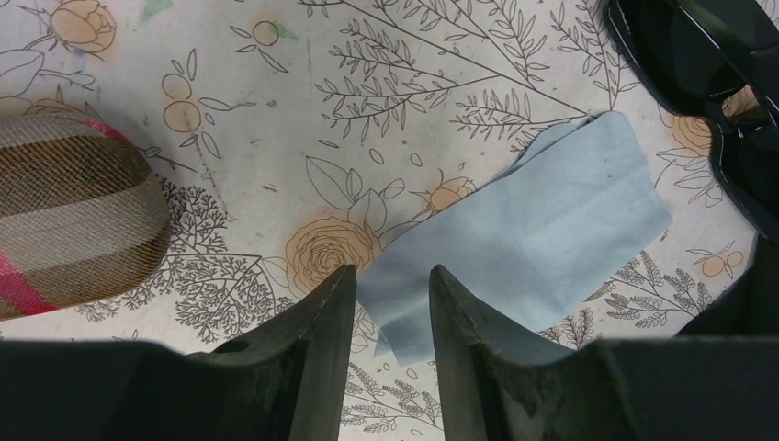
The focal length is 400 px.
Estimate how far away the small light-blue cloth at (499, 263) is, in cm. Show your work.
Actual span ≈ 14.4 cm
Opposite edges: (377, 353), (644, 158)
Span in pixels = √((644 - 377)² + (353 - 158)²) = 331 px
Depth = focal length · actual span / span in pixels = 400 · 14.4 / 331 = 17.4 cm
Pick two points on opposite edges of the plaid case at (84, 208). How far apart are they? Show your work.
Actual span ≈ 5.9 cm
Opposite edges: (84, 118), (84, 301)
Span in pixels = 301 - 118 = 183 px
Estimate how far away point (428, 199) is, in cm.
16.2
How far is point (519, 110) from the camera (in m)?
0.154
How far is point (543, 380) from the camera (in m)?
0.044
